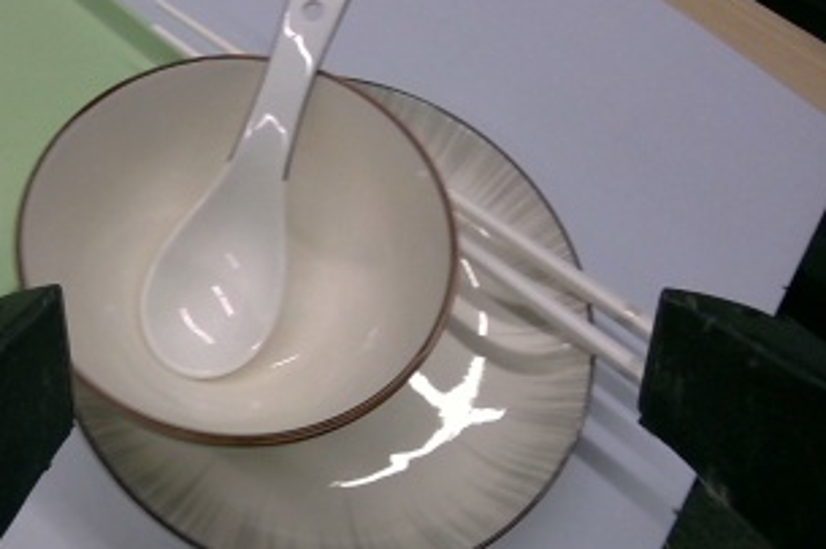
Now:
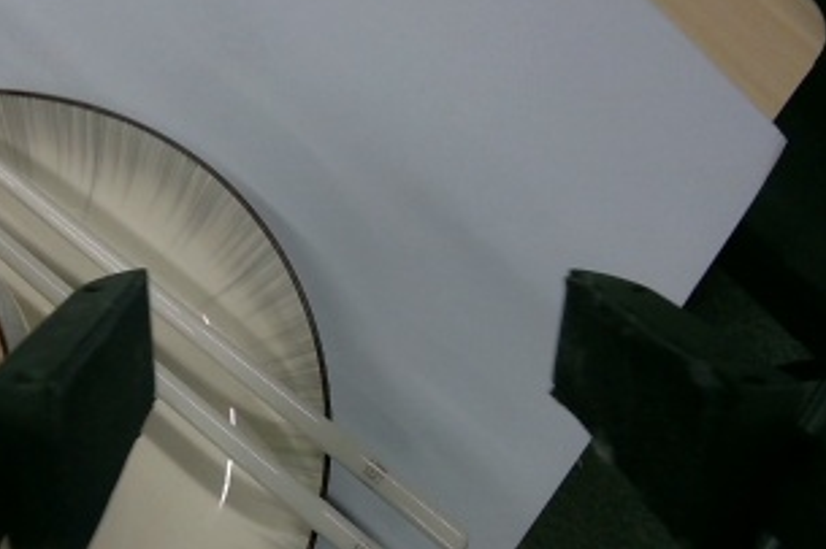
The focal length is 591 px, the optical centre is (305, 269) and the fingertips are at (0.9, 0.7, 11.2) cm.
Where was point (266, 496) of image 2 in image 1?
[537, 336]
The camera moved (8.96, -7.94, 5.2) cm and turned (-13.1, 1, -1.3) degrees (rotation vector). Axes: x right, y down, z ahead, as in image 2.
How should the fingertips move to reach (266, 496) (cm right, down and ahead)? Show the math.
Same point in image 1: (537, 336)
Lens distortion: small
Without the rotation = (537, 336) rotated by (13.1, -1, 1.3) degrees = (525, 205)
Shift in y = 205 - 496 = -291 px
Pixels from centre = 205 - 269 = -64 px
Depth = (focal length · move down - pixels from centre · move ahead) / shift = (591 · (-7.94) - (-64) · 5.2) / (-291) = (-4692.54 - (-332.8)) / (-291) = -4359.74 / (-291) = 15.0 cm
Right of the camera = (x - centre x) · depth / focal length = (266 - 305) · 15.0 / 591 = -1.0 cm
Down from the camera = (y - centre y) · depth / focal length = (496 - 269) · 15.0 / 591 = 5.8 cm
Offset = (right, down, depth) - fingertips = (-1.0, 5.8, 15.0) - (0.9, 0.7, 11.2) = (-1.9, 5.1, 3.8) cm
Between the fingers? no
